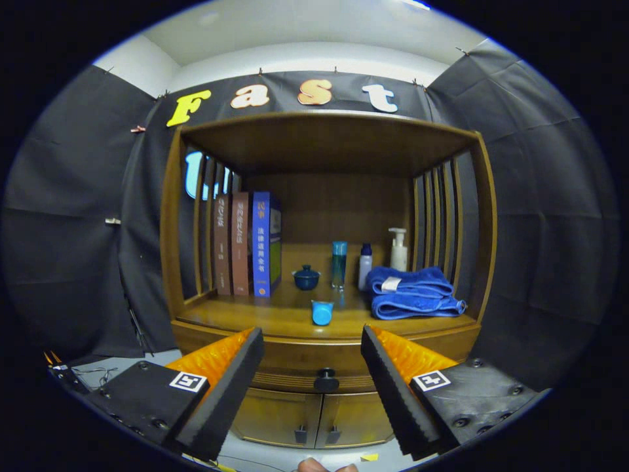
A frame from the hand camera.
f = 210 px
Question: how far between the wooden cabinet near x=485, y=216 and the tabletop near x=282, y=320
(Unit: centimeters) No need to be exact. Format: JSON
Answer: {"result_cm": 41}

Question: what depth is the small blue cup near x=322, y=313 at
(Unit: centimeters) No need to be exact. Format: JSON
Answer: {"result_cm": 33}

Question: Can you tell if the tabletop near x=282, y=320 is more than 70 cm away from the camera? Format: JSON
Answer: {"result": false}

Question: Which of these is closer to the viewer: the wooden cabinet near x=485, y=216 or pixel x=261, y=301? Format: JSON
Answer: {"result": "wooden cabinet near x=485, y=216"}

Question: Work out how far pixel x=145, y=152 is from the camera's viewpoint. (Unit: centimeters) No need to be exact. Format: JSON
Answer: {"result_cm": 91}

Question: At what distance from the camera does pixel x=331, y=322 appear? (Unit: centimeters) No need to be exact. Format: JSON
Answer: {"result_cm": 34}

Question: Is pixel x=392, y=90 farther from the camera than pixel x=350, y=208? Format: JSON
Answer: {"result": true}

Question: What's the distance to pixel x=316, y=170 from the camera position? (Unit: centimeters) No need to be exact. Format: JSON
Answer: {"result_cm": 59}

